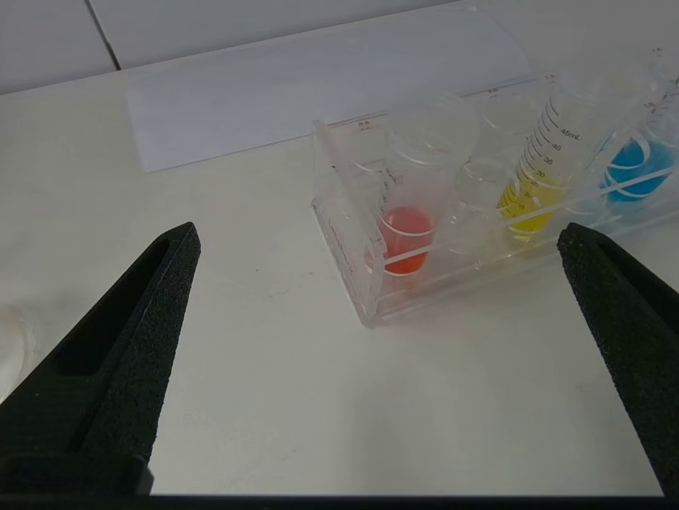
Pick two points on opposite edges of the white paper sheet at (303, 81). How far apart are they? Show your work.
Real span ≈ 30.6 cm
Opposite edges: (131, 123), (507, 33)
Apparent span = √((507 − 131)² + (123 − 33)²) = 387 px
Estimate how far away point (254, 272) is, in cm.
26.3
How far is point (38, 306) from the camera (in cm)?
24.9
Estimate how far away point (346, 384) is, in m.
0.23
